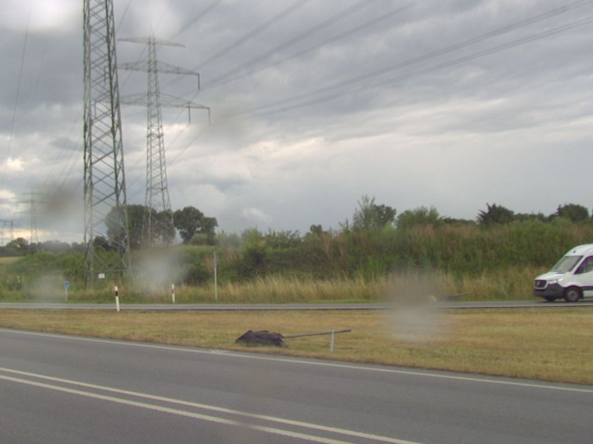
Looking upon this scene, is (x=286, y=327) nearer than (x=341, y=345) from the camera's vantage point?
No

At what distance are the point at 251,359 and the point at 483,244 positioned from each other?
32592 millimetres

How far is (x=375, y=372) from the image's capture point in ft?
30.6

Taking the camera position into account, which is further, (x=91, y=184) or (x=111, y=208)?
(x=111, y=208)

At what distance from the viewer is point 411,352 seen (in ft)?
40.6

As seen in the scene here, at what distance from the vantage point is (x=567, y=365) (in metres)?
10.8

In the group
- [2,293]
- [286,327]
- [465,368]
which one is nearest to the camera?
[465,368]

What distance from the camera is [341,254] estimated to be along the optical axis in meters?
39.3

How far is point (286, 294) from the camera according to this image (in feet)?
113

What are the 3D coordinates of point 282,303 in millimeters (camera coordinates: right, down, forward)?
(-751, 4143, 31290)

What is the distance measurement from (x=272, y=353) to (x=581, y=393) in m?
5.22

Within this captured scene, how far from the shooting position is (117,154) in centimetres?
4430

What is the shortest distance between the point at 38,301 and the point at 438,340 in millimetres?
30765

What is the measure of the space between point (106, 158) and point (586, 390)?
38.8 m

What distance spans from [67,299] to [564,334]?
101ft

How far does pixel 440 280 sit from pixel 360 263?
4981mm

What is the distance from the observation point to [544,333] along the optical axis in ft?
49.0

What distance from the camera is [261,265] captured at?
39332 mm

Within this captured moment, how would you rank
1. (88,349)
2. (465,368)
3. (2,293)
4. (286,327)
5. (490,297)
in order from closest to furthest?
(465,368) < (88,349) < (286,327) < (490,297) < (2,293)

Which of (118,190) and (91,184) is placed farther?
(118,190)

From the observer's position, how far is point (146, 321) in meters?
21.1

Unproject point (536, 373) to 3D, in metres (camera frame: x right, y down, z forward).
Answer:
(3.54, 2.23, 9.45)

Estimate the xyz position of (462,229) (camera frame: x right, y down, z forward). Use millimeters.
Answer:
(10996, 557, 42601)
